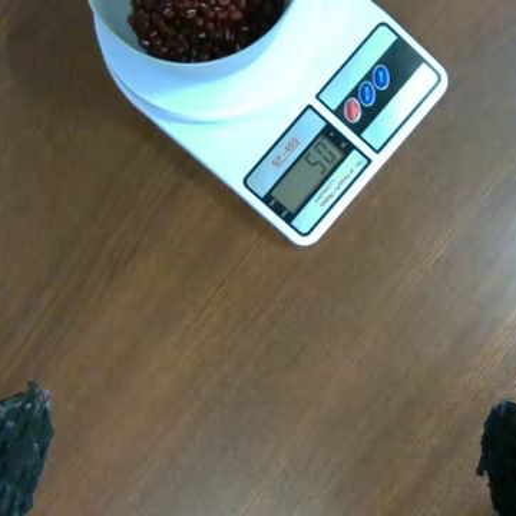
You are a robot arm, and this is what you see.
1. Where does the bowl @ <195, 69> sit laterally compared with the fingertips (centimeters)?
left: 4.3 centimeters
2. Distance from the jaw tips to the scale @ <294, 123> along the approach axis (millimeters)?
approx. 239 millimeters
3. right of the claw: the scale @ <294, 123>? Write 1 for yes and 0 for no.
1
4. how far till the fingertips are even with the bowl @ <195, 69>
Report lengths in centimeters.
approx. 20.1 centimeters
